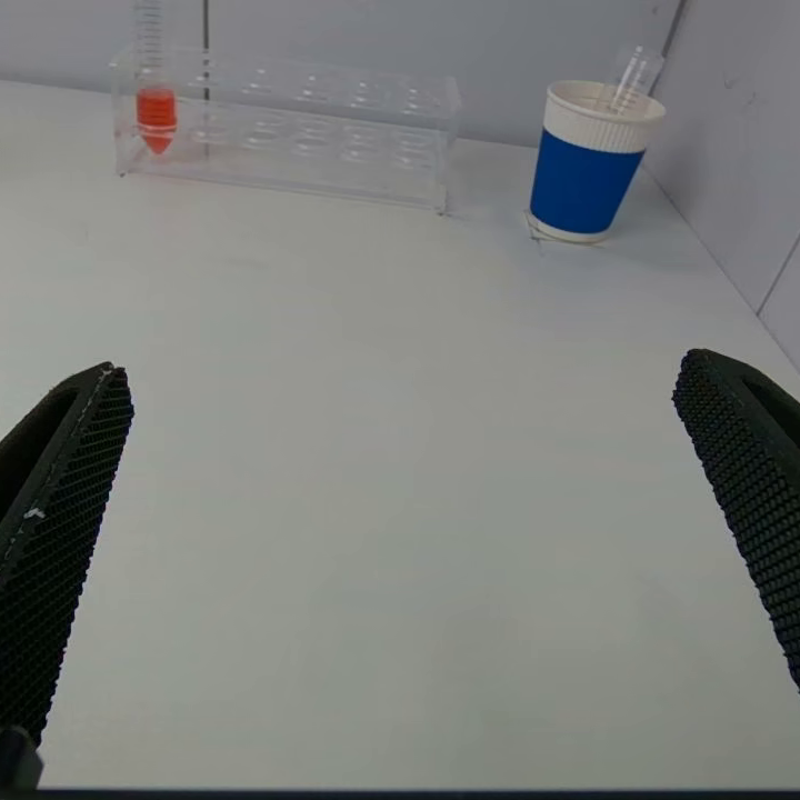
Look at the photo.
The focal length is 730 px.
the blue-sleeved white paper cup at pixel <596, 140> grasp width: 63 mm
